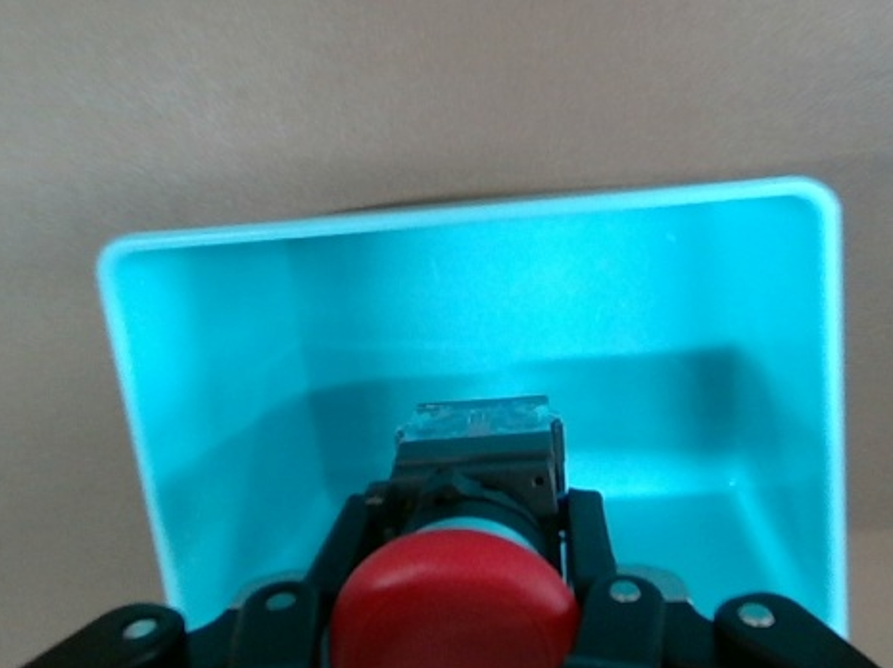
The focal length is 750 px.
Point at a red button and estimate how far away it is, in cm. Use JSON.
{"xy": [452, 619], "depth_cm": 11.1}
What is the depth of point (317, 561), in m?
0.131
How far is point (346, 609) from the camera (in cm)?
11.5
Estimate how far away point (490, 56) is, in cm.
20.4
